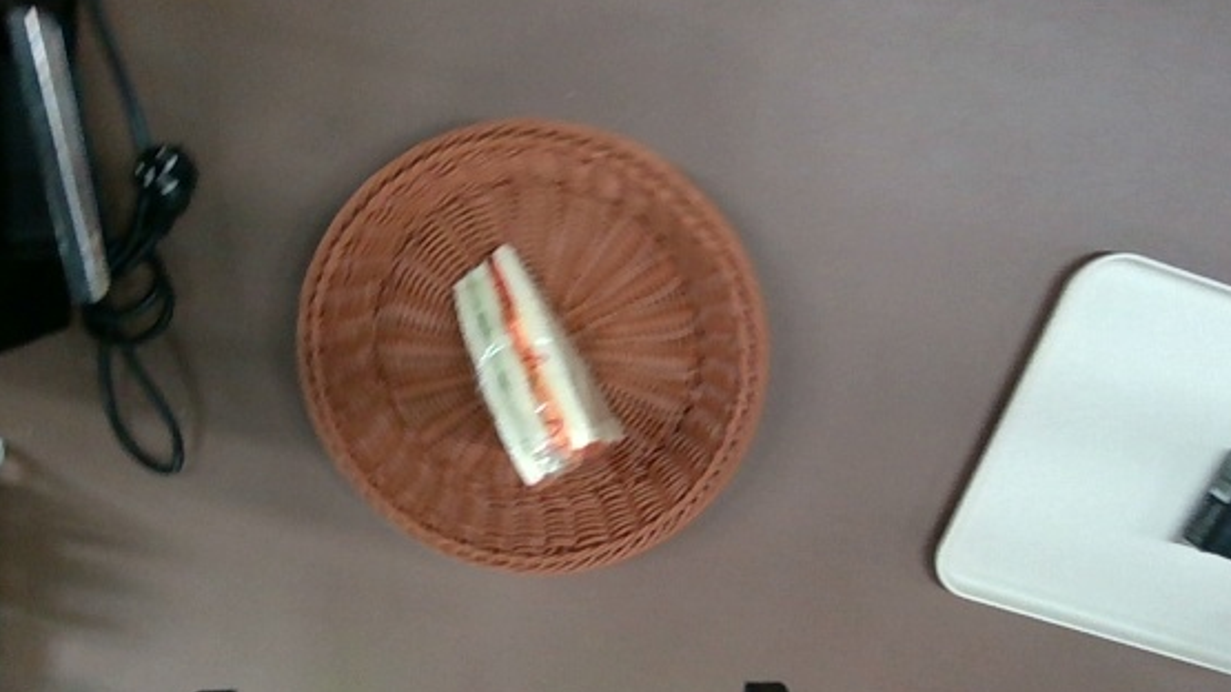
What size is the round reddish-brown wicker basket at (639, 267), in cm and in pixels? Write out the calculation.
Real size ≈ 28.8 cm
Edge pixels: (300, 346), (766, 346)
Apparent size = 766 - 300 = 466 px
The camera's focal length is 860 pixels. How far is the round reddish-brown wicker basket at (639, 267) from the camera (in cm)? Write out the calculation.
Depth = focal length · real size / apparent size = 860 · 28.8 / 466 = 53.2 cm
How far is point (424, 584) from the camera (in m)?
0.656
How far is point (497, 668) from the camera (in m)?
0.680
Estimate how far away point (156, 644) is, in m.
0.681
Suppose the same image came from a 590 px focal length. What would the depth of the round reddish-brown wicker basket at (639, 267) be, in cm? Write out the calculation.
Depth = focal length · real size / apparent size = 590 · 28.8 / 466 = 36.5 cm
